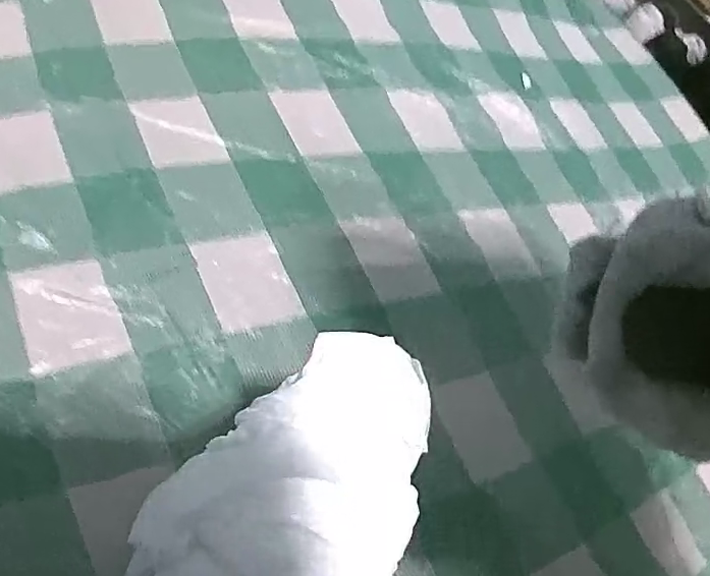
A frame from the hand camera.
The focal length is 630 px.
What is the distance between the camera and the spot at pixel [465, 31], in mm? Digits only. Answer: 339
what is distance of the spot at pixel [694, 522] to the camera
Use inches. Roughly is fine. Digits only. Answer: 9
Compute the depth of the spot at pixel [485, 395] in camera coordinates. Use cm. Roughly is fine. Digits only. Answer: 21
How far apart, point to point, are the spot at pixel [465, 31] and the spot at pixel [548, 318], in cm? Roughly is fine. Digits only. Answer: 18
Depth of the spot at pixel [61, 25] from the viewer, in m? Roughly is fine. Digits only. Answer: 0.22
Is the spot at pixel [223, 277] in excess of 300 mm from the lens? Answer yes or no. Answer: No.
